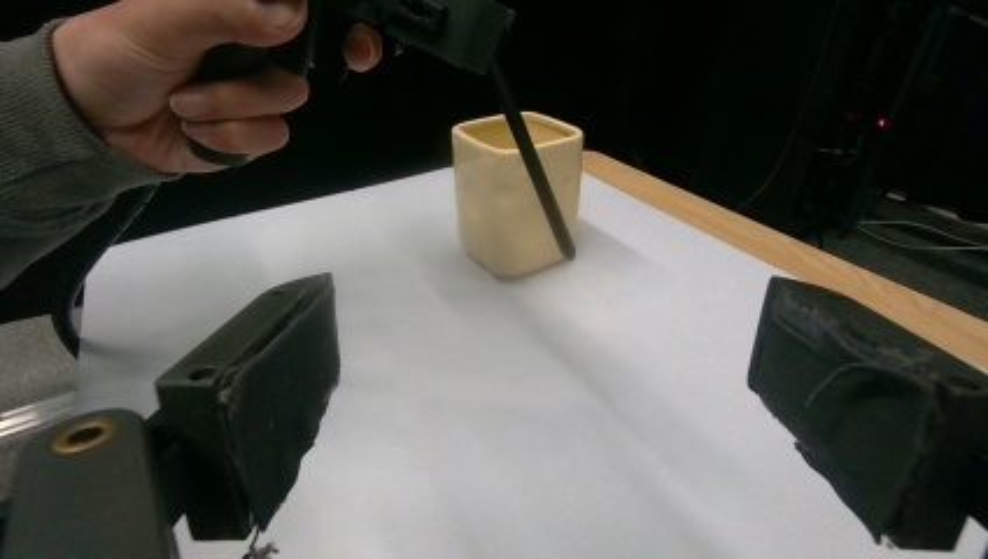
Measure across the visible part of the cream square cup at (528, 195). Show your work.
Actual span ≈ 9.6 cm
Opposite edges: (457, 195), (579, 195)
Apparent span = 579 − 457 = 122 px
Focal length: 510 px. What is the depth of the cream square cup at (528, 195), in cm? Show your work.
Depth = focal length × actual span / apparent span = 510 × 9.6 / 122 = 40.1 cm
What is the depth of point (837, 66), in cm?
125.3
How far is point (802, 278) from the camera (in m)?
0.44
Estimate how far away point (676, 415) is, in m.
0.29
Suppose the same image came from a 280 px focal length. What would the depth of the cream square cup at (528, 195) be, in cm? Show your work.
Depth = focal length × actual span / apparent span = 280 × 9.6 / 122 = 22.0 cm
